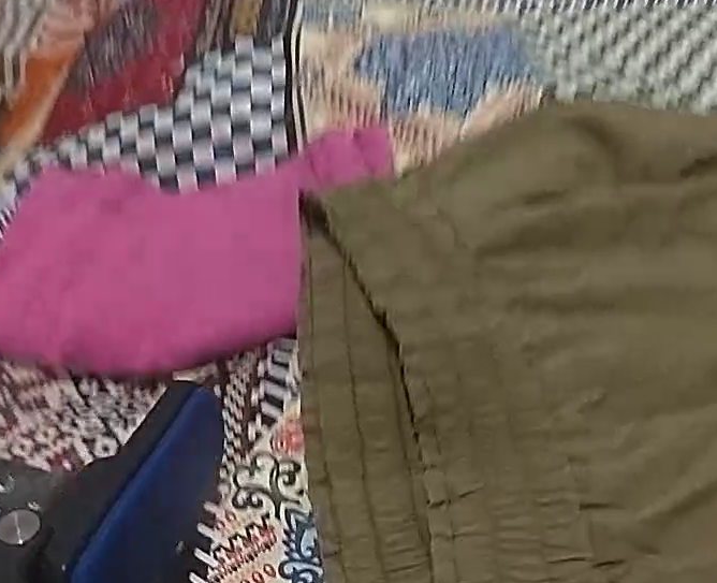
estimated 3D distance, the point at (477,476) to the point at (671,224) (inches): 6.7
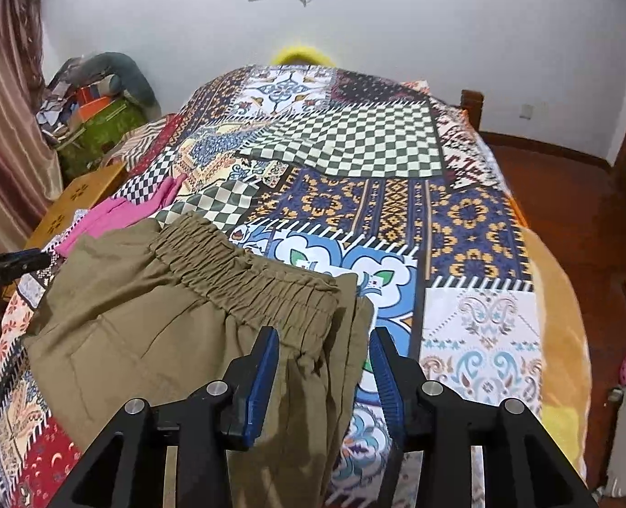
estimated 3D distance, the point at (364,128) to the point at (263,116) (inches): 8.5
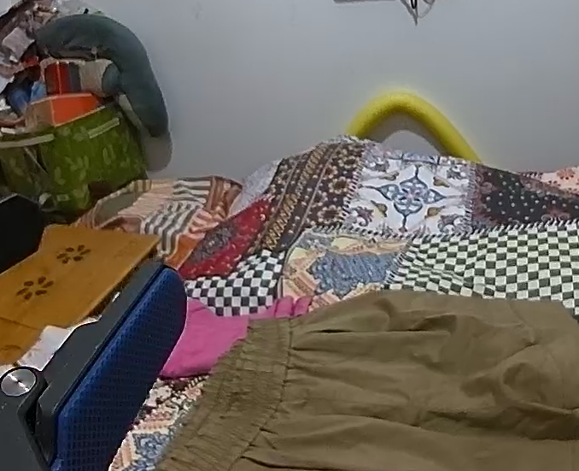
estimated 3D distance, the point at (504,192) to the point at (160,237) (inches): 29.3
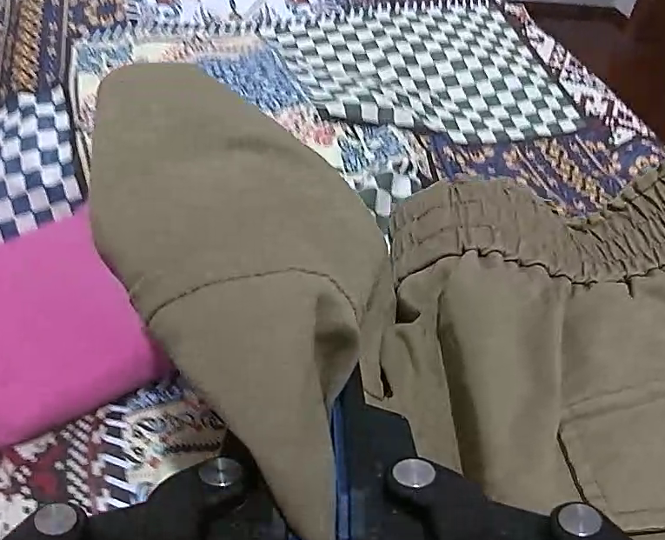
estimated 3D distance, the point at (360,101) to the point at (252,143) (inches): 10.6
